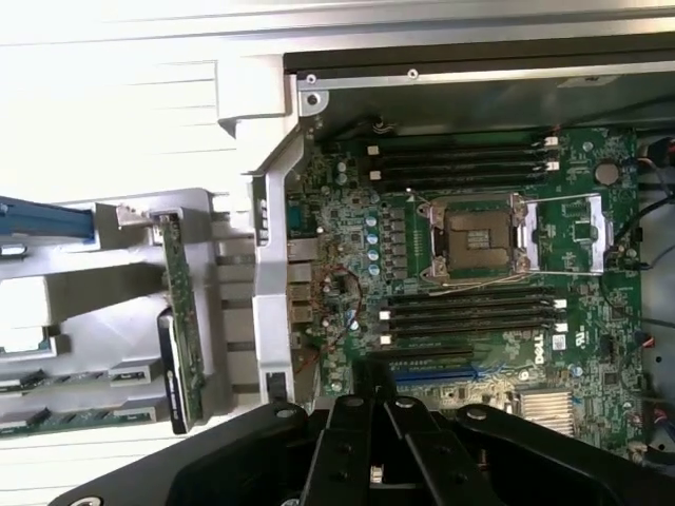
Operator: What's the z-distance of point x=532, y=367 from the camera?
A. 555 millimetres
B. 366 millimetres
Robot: B. 366 millimetres
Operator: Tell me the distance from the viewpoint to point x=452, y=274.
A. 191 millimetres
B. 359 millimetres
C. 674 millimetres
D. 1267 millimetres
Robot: B. 359 millimetres
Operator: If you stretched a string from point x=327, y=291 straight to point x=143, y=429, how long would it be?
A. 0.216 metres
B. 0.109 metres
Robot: A. 0.216 metres
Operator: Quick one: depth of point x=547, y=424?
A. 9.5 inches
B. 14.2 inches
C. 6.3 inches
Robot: B. 14.2 inches
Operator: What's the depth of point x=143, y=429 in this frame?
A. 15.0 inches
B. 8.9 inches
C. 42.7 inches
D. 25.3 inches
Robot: A. 15.0 inches
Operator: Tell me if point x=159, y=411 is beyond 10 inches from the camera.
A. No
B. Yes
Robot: B. Yes
